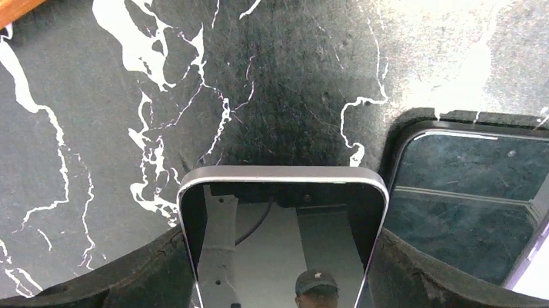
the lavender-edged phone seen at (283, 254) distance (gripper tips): 0.8 inches
